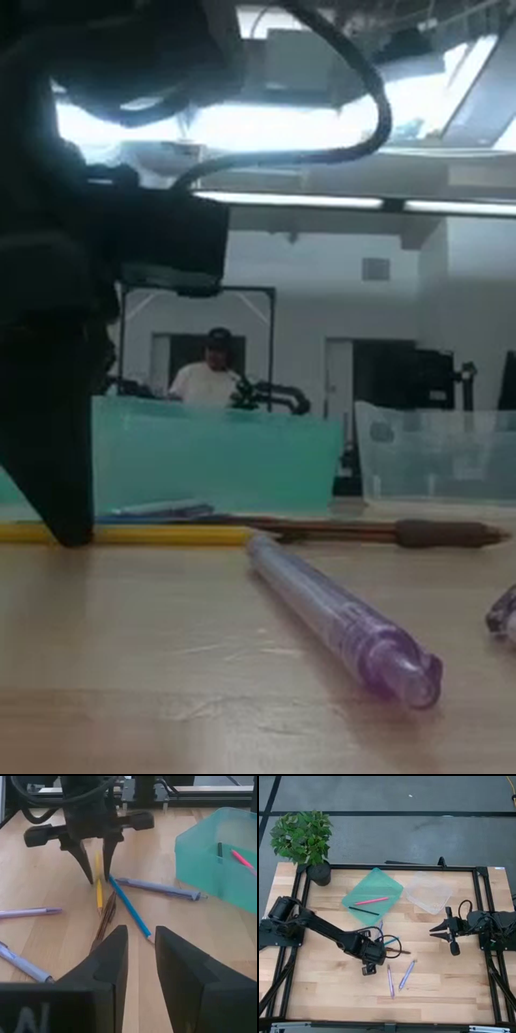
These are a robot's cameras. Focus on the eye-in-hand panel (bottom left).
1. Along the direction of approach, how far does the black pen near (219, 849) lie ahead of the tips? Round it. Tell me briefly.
Still 36 cm.
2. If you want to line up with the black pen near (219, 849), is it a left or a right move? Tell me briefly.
Hmm, right.
